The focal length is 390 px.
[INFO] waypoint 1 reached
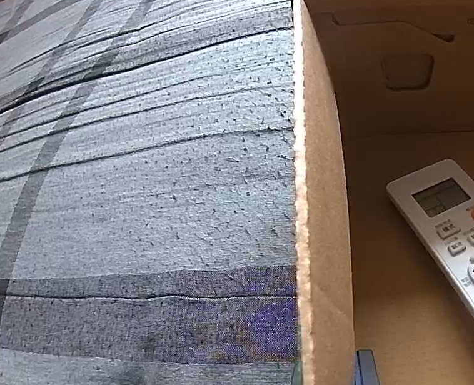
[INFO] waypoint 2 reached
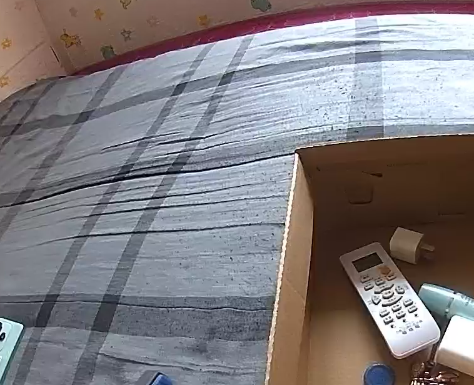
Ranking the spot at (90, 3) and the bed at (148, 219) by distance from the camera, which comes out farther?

The spot at (90, 3) is more distant.

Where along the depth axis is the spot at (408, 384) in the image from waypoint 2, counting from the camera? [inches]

Approximately 10.6 in.

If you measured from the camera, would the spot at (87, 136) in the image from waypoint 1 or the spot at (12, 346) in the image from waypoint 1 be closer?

The spot at (12, 346) in the image from waypoint 1 is the nearer one.

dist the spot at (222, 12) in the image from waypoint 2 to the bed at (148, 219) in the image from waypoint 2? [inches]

That's roughly 42.3 in.

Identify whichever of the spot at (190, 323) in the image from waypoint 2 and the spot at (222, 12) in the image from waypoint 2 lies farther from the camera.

I'd go with the spot at (222, 12) in the image from waypoint 2.

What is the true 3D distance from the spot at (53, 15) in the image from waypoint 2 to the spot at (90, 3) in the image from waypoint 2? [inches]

It comes to 8.5 in.

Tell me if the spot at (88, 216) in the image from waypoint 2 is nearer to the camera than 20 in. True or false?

False.

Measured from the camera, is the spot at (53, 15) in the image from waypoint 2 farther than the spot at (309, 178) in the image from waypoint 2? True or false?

True.

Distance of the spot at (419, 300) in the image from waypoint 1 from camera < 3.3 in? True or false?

False.

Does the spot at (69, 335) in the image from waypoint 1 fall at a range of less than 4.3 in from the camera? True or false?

False.

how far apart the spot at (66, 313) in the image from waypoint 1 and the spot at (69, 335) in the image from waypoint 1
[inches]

That's roughly 0.7 in.

